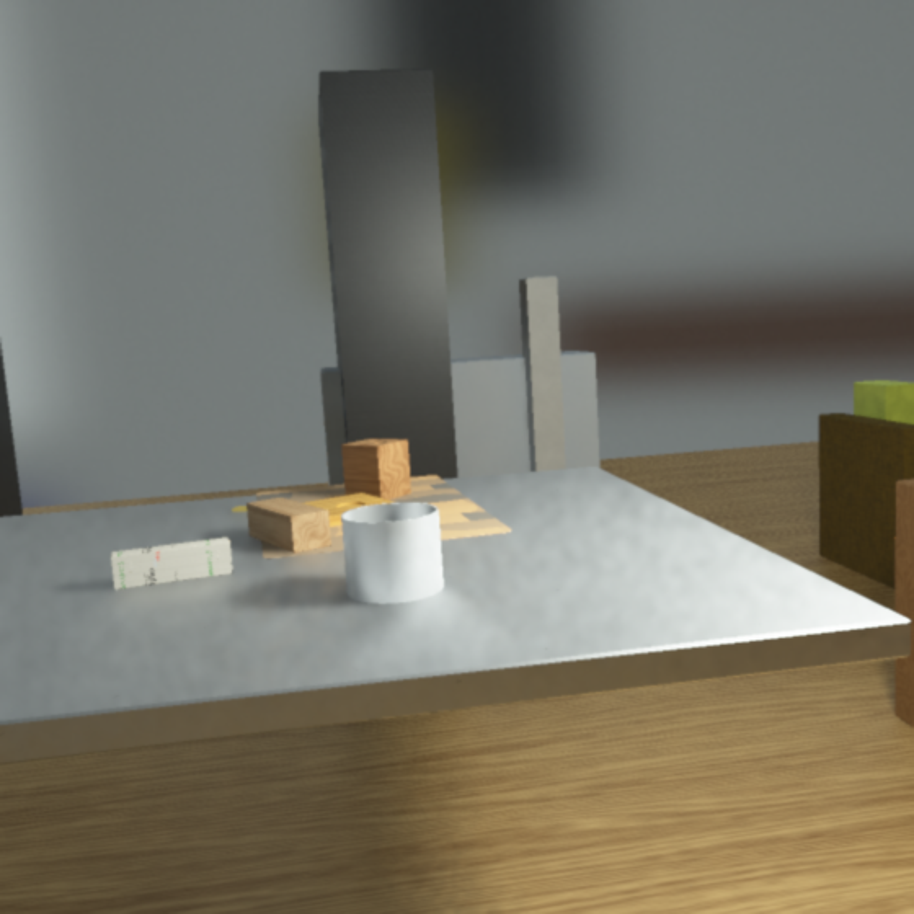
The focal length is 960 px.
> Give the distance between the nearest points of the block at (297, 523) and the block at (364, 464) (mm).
178
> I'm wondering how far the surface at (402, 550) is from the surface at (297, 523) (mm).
242
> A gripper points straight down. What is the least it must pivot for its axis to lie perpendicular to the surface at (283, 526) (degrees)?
90
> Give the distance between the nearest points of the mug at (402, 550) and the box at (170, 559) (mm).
128
